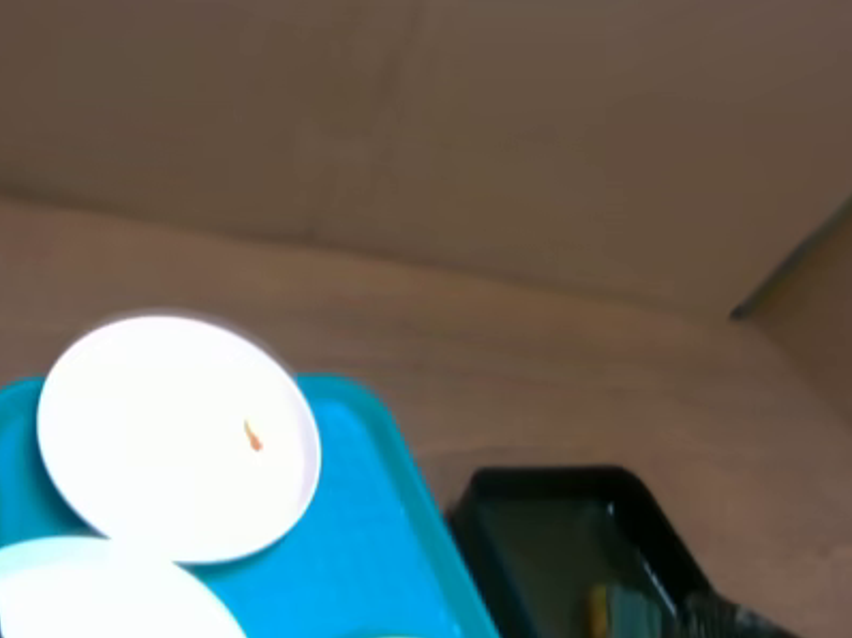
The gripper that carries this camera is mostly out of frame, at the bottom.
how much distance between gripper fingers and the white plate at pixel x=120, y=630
31.2 cm
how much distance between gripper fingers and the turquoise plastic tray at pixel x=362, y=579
37.9 cm
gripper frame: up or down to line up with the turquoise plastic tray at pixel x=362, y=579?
down
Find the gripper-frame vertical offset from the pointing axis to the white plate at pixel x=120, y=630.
down by 21.2 cm
